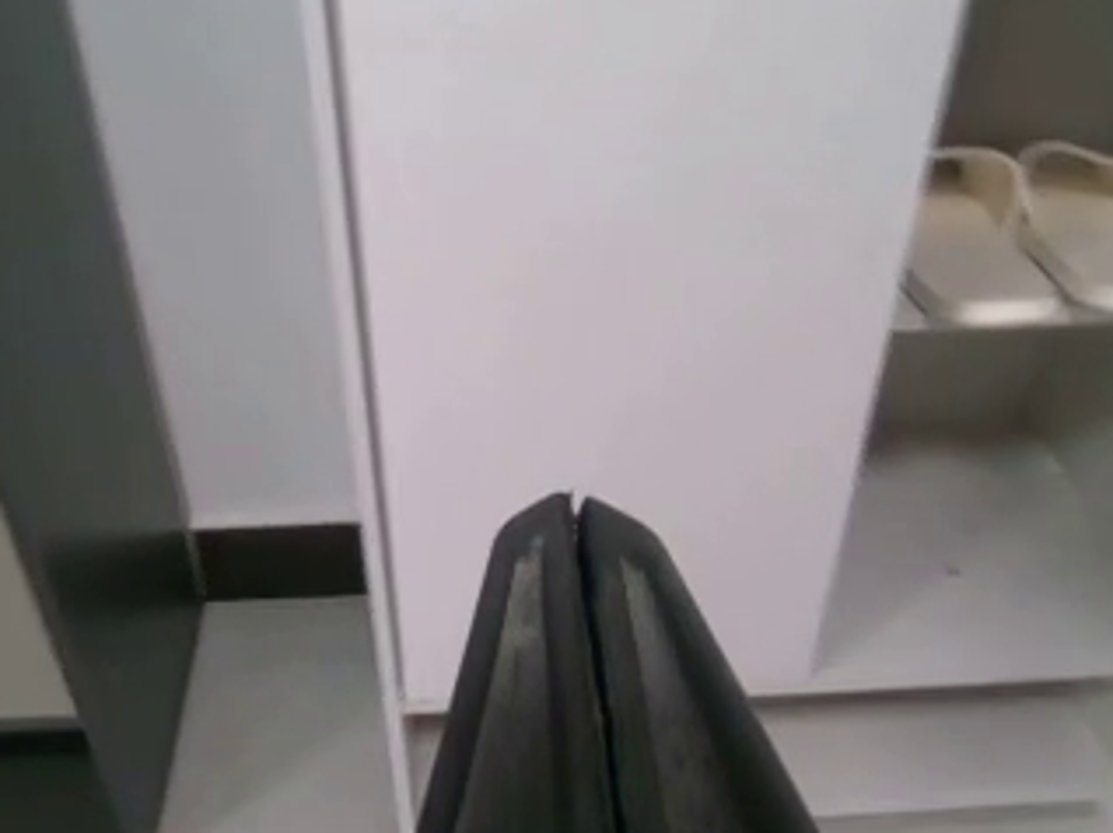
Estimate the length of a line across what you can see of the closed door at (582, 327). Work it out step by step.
Real size ≈ 26.3 cm
Edges: (365, 327), (887, 327)
Apparent size = 887 - 365 = 522 px
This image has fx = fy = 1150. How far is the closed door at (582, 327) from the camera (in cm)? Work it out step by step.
Distance from the camera = focal length · real size / apparent size = 1150 · 26.3 / 522 = 57.9 cm
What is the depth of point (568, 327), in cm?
57.5
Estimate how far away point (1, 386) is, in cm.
61.8
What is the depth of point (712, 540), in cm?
67.1
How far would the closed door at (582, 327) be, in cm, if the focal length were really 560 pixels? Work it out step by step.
Distance from the camera = focal length · real size / apparent size = 560 · 26.3 / 522 = 28.2 cm
